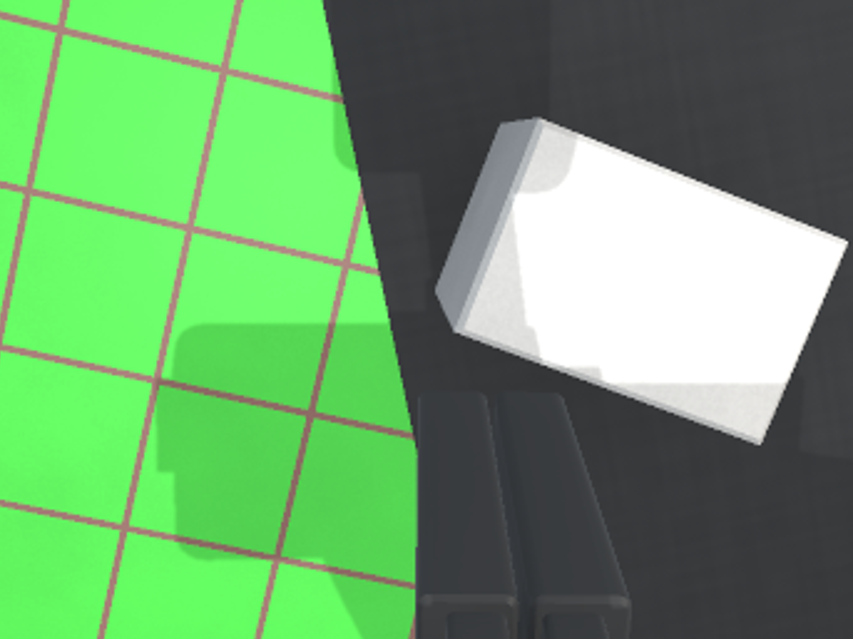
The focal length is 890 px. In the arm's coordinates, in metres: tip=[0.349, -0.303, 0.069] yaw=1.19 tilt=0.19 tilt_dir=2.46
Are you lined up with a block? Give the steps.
Block: pixel (635, 277)
Going straight down, the gripper lands at: (438, 342)
Error right in the picture ≈ 0.030 m
Error up in the picture ≈ 0.022 m
Picture right, in the arm's axes = (cos(yaw), sin(yaw)) = (cos(1.19), sin(1.19)) = (0.372, 0.928)
Picture up, in the arm's axes = (-sin(yaw), cos(yaw)) = (-0.928, 0.372)
Move = error right * picture right + error up * picture up = 0.030 * (0.372, 0.928) + 0.022 * (-0.928, 0.372) = (-0.009, 0.036) m
Target = tip + move = (0.349, -0.303) + (-0.009, 0.036) = (0.340, -0.267) m
Length of the move = sqrt((-0.009)^2 + 0.036^2) = 0.037 m
Lined up (within 0.02 m)? 0.037 >= 0.02, so no
